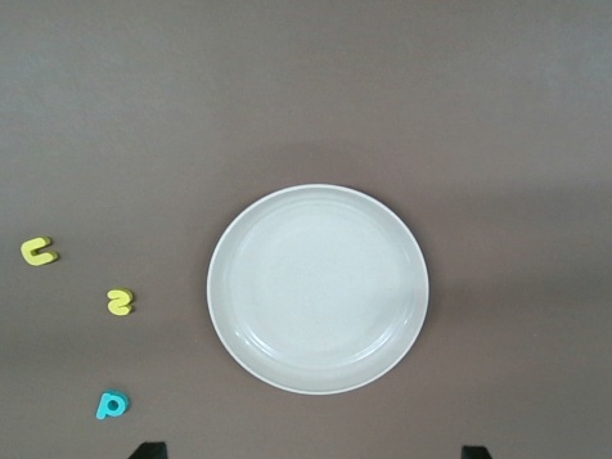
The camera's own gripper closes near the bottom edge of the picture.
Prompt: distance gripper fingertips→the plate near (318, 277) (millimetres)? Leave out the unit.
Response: 305

